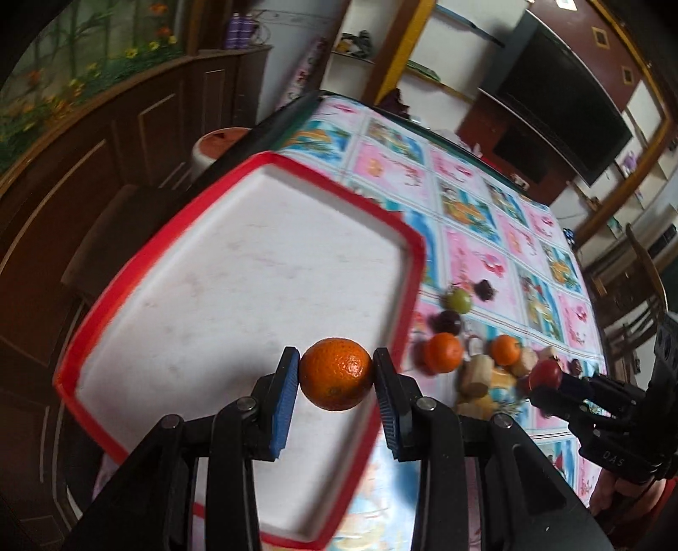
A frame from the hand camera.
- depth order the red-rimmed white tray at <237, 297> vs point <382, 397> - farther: red-rimmed white tray at <237, 297>
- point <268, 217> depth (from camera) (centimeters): 24
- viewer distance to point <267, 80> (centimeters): 122
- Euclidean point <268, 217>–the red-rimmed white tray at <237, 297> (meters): 0.09
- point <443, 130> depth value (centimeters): 132
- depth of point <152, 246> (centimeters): 16
